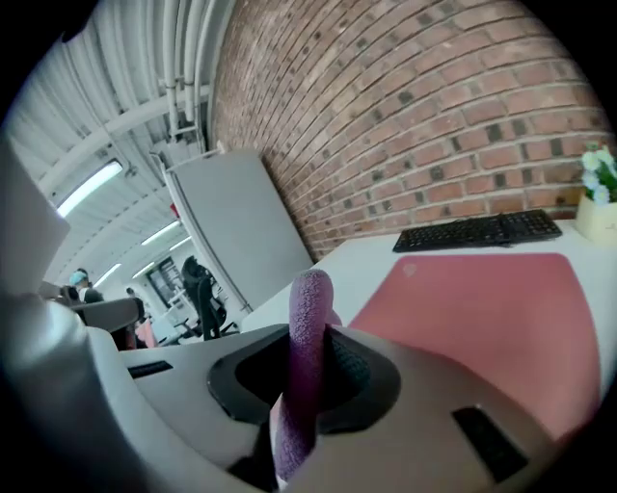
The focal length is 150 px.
* **depth reading for pixel (x=227, y=133):** 105.6 cm
* **lens-to-pixel (x=282, y=243) distance:** 87.9 cm
* **pixel (x=297, y=204) distance from viewpoint:** 90.0 cm
* **pixel (x=362, y=266) or pixel (x=176, y=290) farther away:** pixel (x=176, y=290)
